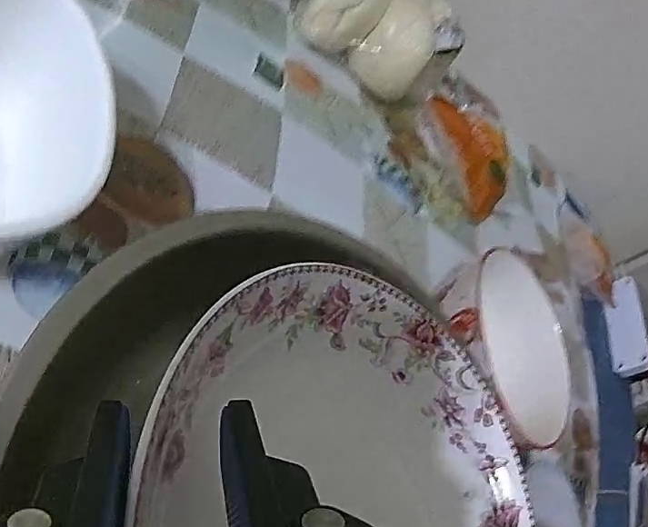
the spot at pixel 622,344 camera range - 615 mm
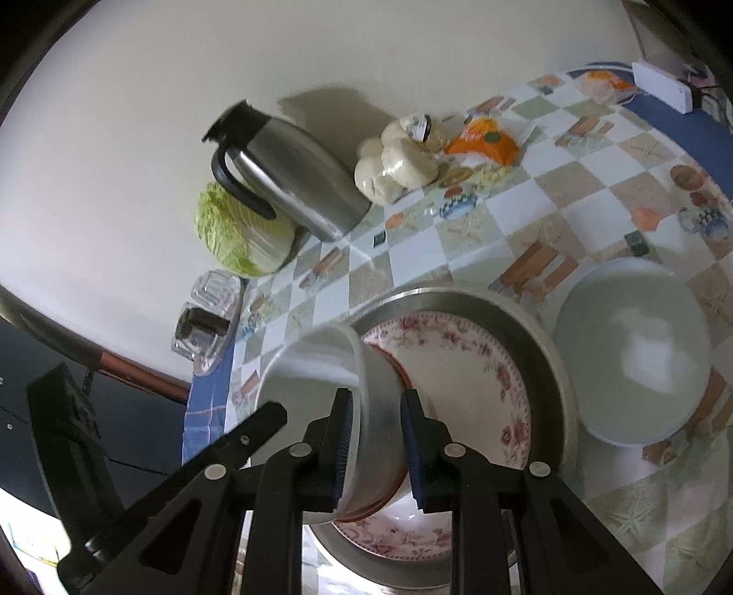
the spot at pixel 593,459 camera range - 132 mm
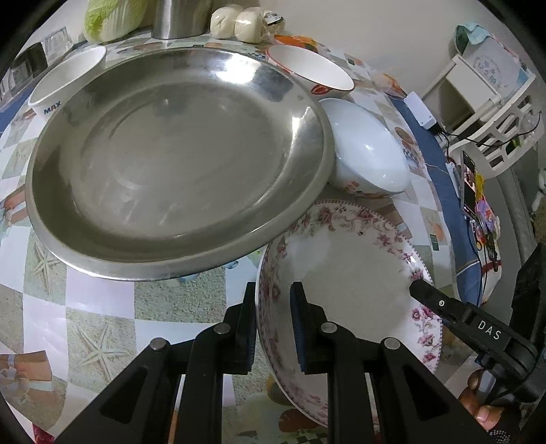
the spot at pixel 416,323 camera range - 149 mm
